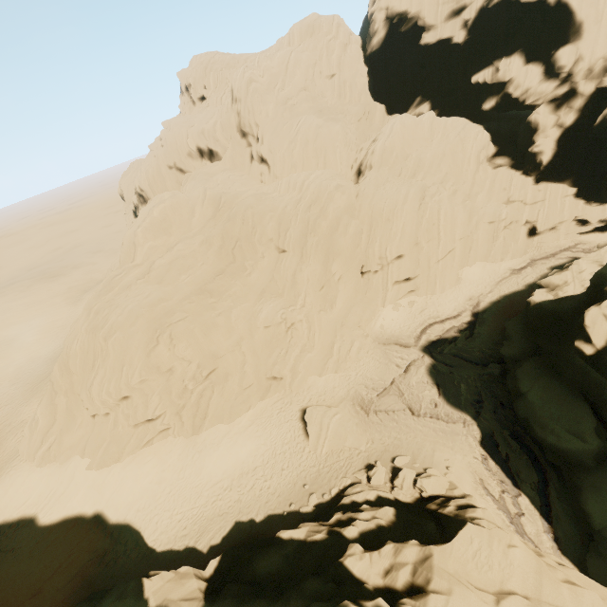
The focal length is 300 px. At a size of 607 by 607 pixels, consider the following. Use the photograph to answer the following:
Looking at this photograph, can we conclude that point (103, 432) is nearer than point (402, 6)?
Yes

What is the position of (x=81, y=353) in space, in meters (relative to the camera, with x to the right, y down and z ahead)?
(-16.92, 3.79, 23.09)

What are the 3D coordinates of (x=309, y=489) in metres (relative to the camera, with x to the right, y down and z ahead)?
(0.40, 12.12, 19.73)

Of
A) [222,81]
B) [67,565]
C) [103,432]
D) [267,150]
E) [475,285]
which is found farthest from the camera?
[222,81]

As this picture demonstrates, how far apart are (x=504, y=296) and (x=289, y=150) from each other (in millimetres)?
27772

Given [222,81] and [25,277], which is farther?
[25,277]

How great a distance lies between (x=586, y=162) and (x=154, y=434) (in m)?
47.5

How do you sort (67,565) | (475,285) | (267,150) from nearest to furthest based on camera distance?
(67,565) → (475,285) → (267,150)

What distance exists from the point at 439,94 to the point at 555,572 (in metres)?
48.0

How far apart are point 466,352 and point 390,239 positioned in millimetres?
12260

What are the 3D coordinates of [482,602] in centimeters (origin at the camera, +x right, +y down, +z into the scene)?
(527, 882, 895)

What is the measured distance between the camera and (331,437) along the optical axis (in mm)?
21859

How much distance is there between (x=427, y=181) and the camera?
32.1m

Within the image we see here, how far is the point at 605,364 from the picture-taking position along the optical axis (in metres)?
13.7

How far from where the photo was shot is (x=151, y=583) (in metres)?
15.2

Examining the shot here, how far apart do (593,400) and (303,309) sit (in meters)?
20.2

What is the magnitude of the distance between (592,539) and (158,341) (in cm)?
2711

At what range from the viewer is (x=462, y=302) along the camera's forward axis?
3034cm

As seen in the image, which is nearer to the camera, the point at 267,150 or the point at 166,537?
the point at 166,537

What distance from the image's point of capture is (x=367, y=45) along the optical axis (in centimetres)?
4212

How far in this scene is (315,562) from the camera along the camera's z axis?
1348 cm

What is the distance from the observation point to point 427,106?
40562 millimetres

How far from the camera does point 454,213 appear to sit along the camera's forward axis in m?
30.2
